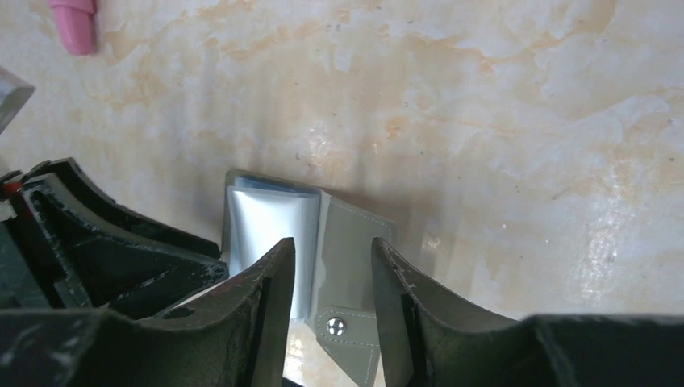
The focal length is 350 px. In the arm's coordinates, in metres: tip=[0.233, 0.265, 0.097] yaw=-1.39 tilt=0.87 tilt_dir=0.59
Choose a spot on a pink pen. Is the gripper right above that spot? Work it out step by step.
Pink pen: at (79, 26)
Where the gripper would land: (389, 217)
Offset right in the picture ~ -0.272 m
Offset up in the picture ~ 0.151 m
Picture right, in the arm's axes = (cos(yaw), sin(yaw)) = (cos(-1.39), sin(-1.39)) = (0.180, -0.984)
Picture up, in the arm's axes = (-sin(yaw), cos(yaw)) = (0.984, 0.180)
Move = offset right * picture right + offset up * picture up = -0.272 * (0.180, -0.984) + 0.151 * (0.984, 0.180) = (0.100, 0.295) m
New position = tip + move = (0.233, 0.265) + (0.100, 0.295) = (0.333, 0.560) m
Length of the move = sqrt(0.100**2 + 0.295**2) = 0.311 m
Lined up (within 0.02 m)? 0.311 >= 0.02, so no
